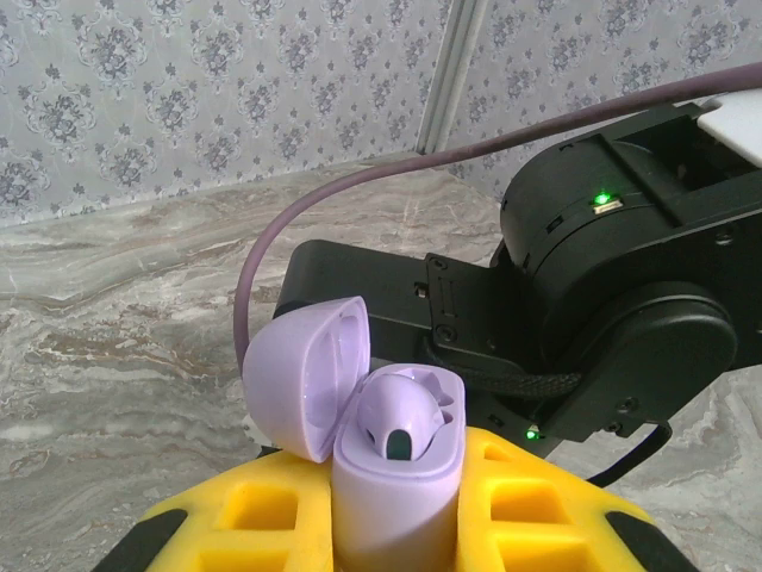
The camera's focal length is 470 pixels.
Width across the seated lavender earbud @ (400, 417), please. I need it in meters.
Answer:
Approx. 0.013 meters.
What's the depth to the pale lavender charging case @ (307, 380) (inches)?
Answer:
Approx. 2.7 inches.
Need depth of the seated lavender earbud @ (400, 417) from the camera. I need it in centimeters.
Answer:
Approx. 6.8 centimeters.
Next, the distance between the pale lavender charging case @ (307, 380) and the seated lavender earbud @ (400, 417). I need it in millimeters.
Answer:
Approx. 15 millimeters.
